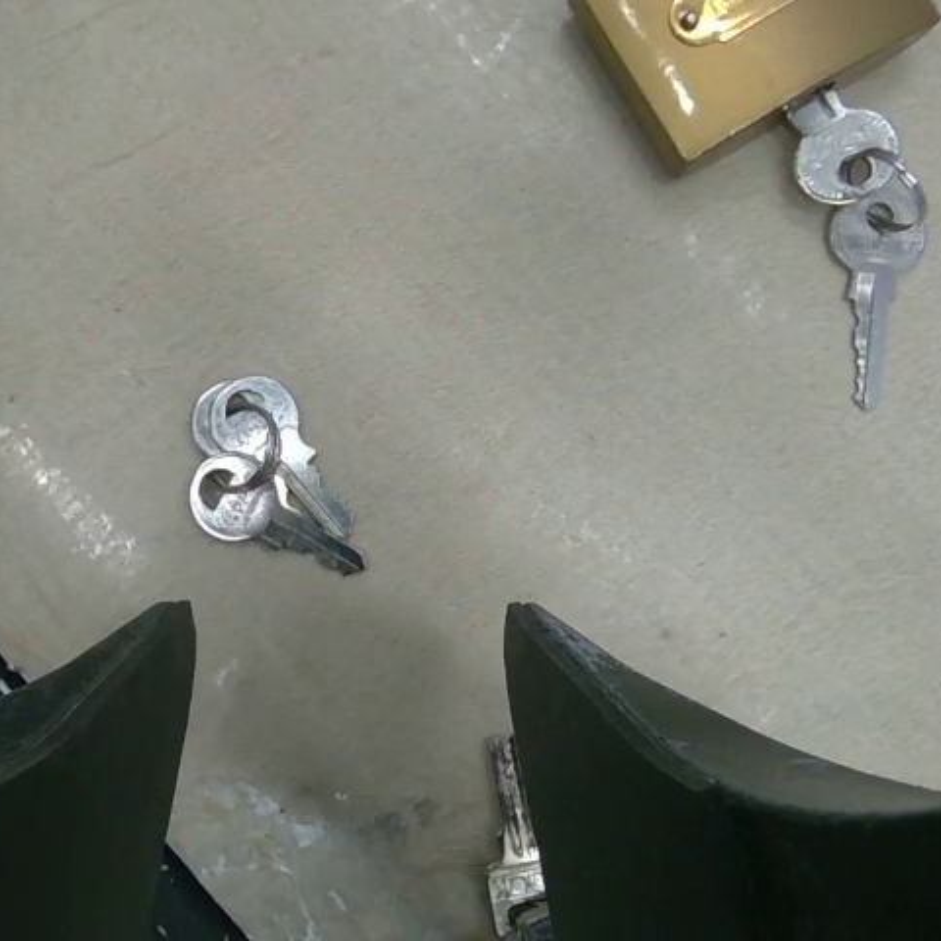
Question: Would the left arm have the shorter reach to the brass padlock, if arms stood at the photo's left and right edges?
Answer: No

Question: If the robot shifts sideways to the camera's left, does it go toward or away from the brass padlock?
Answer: Away from

